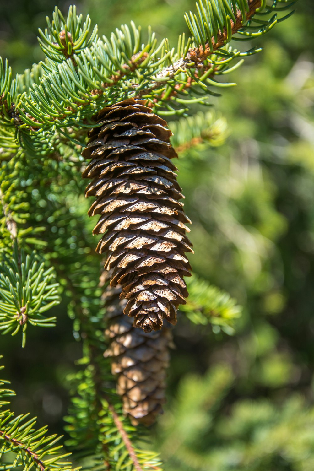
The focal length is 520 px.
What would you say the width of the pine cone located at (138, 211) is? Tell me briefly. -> About 4.1 cm, judging by the image.
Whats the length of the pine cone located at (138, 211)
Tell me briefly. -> Probably 10.2 cm.
